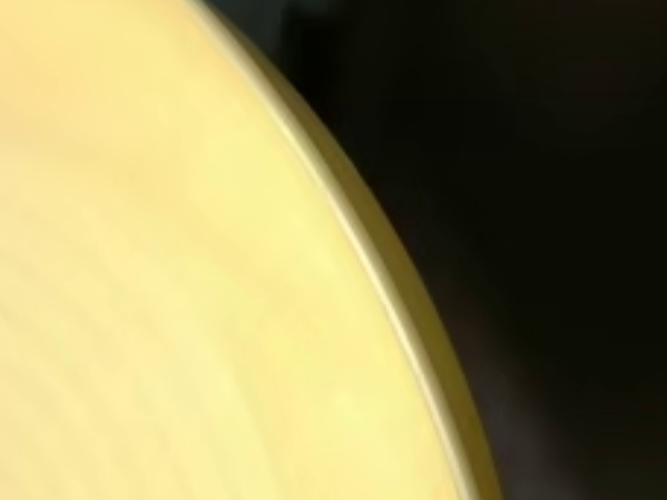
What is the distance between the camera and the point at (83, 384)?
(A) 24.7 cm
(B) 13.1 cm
B
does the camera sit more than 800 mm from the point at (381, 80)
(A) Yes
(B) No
B
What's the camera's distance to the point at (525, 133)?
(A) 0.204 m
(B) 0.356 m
B
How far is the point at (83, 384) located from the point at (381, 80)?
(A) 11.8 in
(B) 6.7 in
A
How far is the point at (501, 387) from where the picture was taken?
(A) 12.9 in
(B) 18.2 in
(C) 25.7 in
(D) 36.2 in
A
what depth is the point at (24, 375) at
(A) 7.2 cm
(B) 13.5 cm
B
